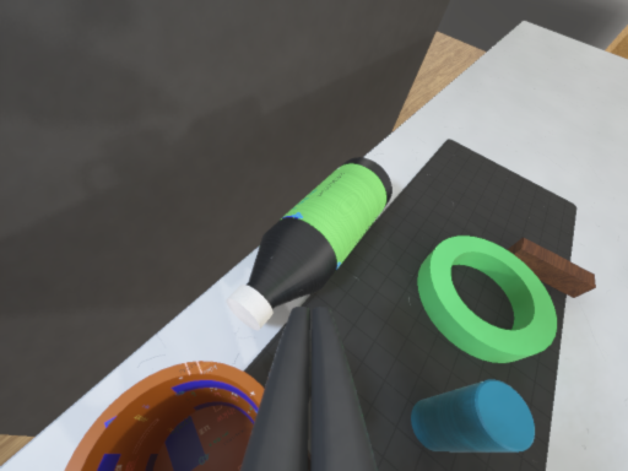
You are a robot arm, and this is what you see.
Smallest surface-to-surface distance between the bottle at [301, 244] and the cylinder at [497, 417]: 10.2 cm
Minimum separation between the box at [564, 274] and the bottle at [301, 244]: 14.2 cm
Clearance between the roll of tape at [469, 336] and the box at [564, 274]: 1.5 cm
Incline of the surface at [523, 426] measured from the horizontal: 0 deg
